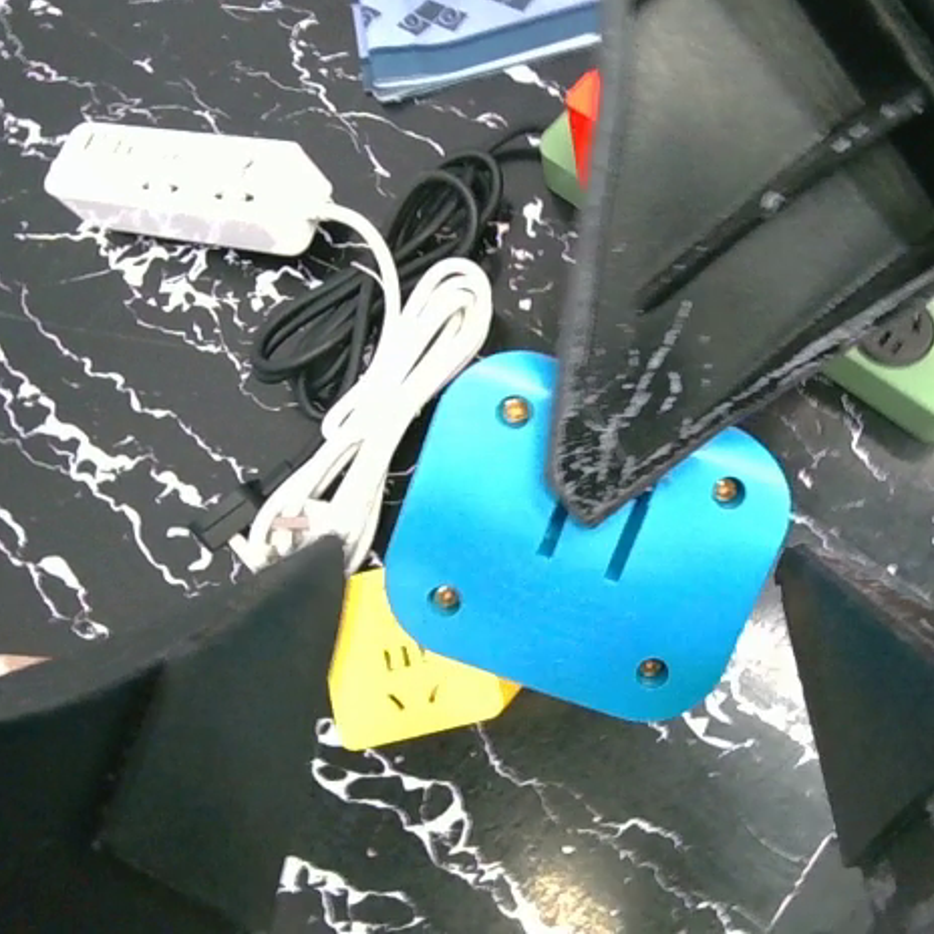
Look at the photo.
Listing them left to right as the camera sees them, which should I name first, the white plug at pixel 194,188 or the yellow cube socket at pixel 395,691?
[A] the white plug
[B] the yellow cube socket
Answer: [A]
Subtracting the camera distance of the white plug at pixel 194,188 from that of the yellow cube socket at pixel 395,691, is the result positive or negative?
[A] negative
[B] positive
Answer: [A]
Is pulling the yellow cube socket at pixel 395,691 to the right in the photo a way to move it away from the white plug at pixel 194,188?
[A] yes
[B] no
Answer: [A]
